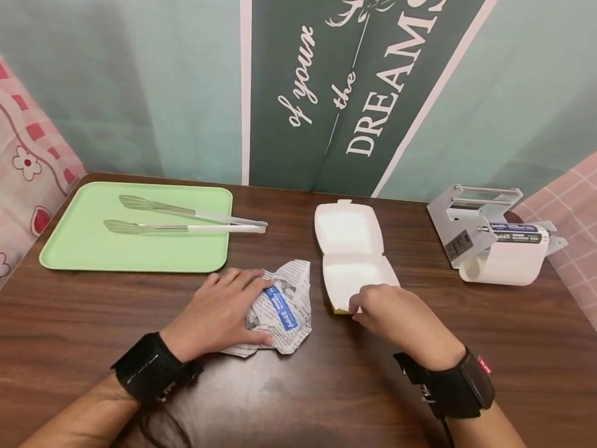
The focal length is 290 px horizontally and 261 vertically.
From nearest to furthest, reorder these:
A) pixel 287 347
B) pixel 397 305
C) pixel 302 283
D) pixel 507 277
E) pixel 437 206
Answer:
1. pixel 397 305
2. pixel 287 347
3. pixel 302 283
4. pixel 507 277
5. pixel 437 206

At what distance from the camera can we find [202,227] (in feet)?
1.684

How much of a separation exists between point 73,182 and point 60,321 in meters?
0.335

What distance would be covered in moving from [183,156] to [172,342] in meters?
0.407

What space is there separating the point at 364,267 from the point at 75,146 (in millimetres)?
610

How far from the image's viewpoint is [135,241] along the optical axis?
0.478 metres

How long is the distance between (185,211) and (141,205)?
8.5 cm

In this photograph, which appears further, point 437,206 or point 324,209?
point 437,206

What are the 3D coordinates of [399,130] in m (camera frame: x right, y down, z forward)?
(0.184, -0.188, 0.537)

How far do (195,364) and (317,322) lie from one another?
0.645ft

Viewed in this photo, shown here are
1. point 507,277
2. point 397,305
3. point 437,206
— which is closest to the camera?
point 397,305

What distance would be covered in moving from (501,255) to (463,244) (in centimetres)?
6.3

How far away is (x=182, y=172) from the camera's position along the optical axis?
2.013ft

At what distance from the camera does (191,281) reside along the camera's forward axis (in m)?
0.469

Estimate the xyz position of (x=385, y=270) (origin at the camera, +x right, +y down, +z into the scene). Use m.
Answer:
(0.153, 0.091, 0.516)

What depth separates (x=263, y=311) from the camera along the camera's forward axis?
0.418m

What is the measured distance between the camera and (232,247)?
537mm

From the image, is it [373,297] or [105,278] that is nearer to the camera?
[373,297]

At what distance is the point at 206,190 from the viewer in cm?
57.4

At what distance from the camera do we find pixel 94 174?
60.0cm

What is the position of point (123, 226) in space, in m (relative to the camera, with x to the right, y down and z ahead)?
(-0.310, 0.005, 0.488)

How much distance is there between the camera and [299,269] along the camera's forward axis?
0.481 meters

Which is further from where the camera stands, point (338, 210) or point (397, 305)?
point (338, 210)
